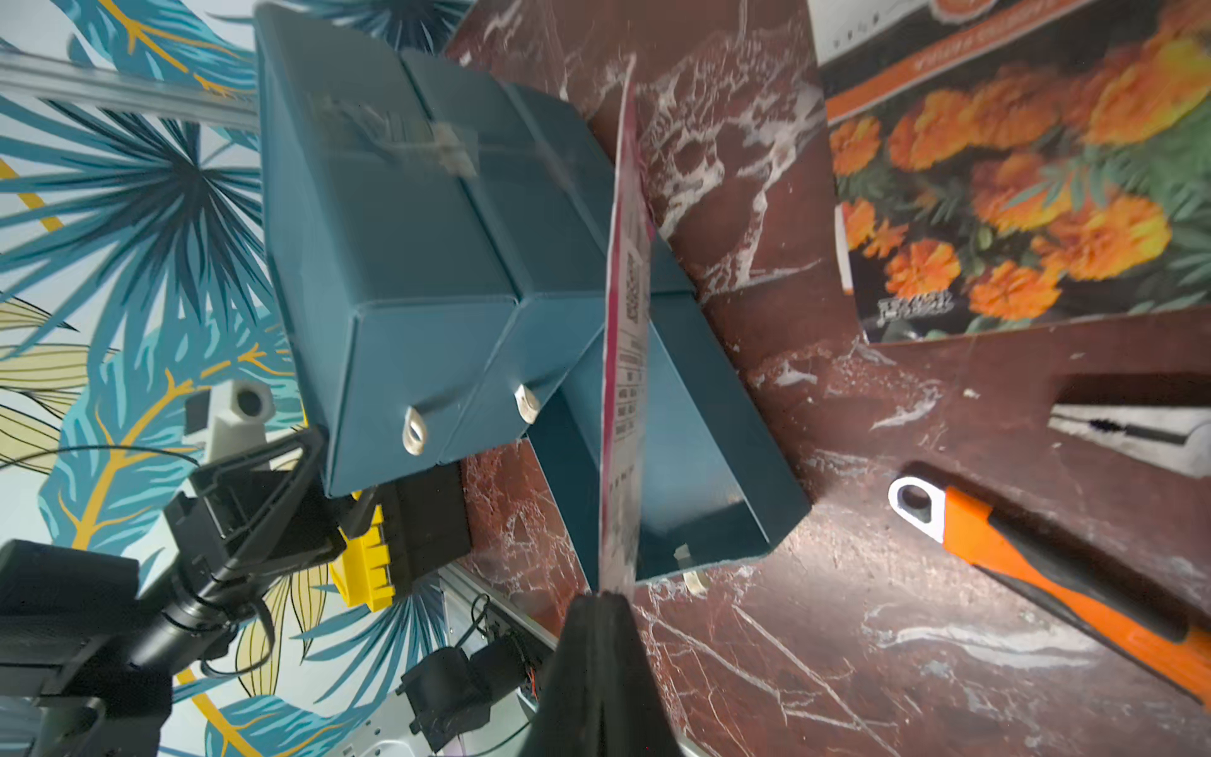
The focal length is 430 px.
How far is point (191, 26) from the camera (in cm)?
50.4
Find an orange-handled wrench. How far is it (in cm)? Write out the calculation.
Pixel: (1049, 574)
Endpoints: (1044, 607), (1076, 555)
Span in pixels = sqrt((1076 - 1044)^2 + (607 - 555)^2) = 61 px
Real span ≈ 2.5 cm
Distance from the camera = focal length * real span / span in pixels = 430 * 2.5 / 61 = 17.6 cm
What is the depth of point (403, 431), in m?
0.245
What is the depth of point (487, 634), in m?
0.637
